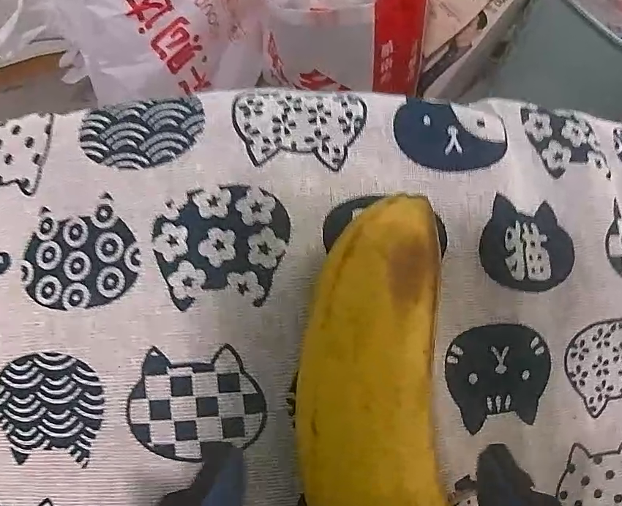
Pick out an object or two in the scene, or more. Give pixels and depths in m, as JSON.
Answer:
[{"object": "white plastic bag", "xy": [141, 1], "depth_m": 0.419}, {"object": "tablecloth", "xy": [68, 294], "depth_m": 0.123}, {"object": "grey bin", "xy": [602, 37], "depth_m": 0.394}, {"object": "red paper bag", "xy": [353, 15], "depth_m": 0.387}, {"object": "banana", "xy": [383, 425], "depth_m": 0.095}]

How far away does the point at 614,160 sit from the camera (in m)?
0.149

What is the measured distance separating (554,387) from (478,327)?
0.037m

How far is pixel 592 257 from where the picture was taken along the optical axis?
0.458ft

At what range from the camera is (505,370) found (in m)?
0.132

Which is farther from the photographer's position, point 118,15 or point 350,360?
point 118,15

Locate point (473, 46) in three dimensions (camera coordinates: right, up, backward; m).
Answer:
(0.208, 0.289, -0.536)

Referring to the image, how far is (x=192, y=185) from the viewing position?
132 millimetres

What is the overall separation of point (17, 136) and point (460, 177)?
0.151 meters

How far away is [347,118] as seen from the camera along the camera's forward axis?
0.140 meters

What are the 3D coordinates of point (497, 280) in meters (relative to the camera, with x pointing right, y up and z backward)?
(0.060, -0.008, -0.137)

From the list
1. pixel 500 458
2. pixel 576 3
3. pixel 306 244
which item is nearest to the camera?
pixel 500 458

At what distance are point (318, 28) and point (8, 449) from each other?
41.8cm

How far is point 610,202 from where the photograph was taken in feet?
0.471

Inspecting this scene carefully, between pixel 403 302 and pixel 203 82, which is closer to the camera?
pixel 403 302

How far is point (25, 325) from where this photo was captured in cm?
11.9

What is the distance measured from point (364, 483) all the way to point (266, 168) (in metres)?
0.092

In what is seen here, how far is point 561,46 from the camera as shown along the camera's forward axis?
456 millimetres
